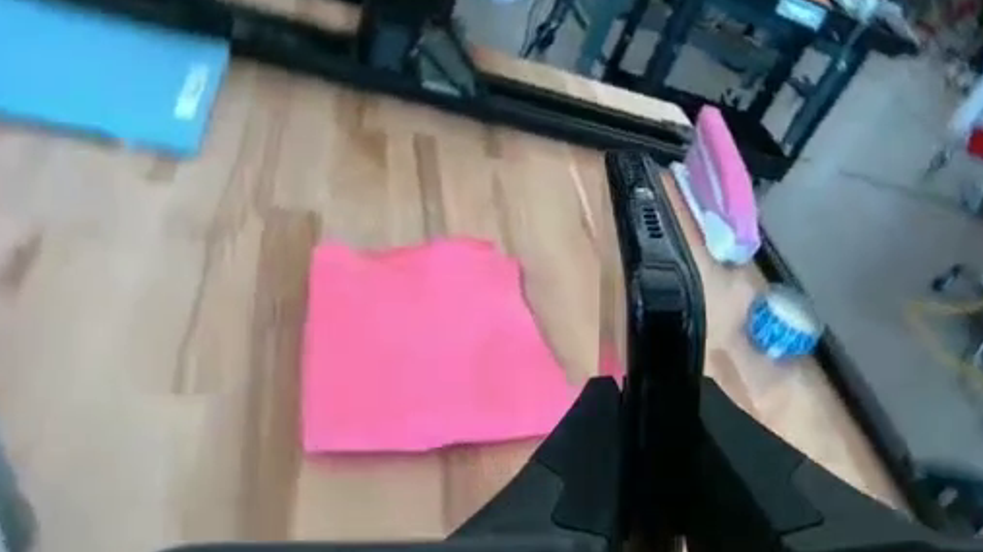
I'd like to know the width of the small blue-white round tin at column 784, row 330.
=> 2.2 in
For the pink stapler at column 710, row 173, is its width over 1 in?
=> yes
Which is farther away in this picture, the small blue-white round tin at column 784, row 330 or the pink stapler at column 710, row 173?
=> the pink stapler
